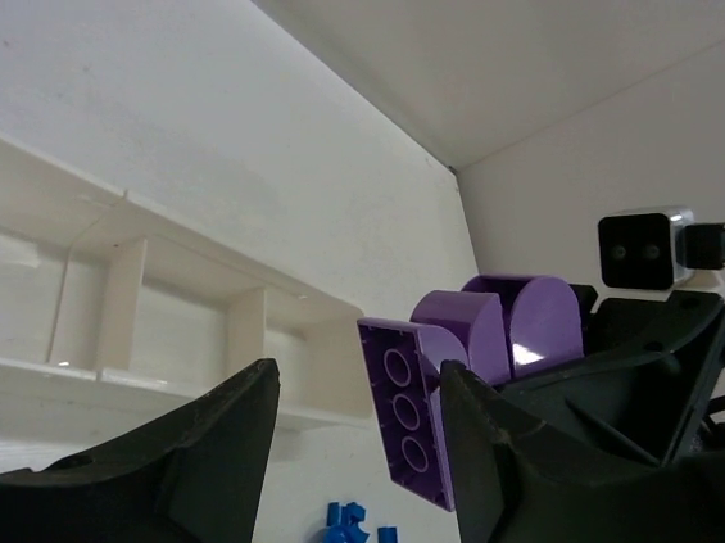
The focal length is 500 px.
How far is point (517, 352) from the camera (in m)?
0.177
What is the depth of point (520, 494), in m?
0.071
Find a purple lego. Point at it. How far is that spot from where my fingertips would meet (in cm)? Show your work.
Where the fingertips would meet: at (365, 370), depth ≈ 14.9 cm
Purple lego: at (406, 353), depth ≈ 16.1 cm
Forward = object depth - fingertip depth = 16.1 - 14.9 = 1.2 cm
Right of the fingertips ≈ 1.2 cm
Down from the fingertips ≈ -0.4 cm
Total distance = sqrt(forward^2 + right^2 + down^2) = sqrt(1.2^2 + 1.2^2 + (-0.4)^2) = 1.7 cm
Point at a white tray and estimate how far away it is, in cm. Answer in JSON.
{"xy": [109, 307], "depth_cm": 27.0}
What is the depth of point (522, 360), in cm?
17.9
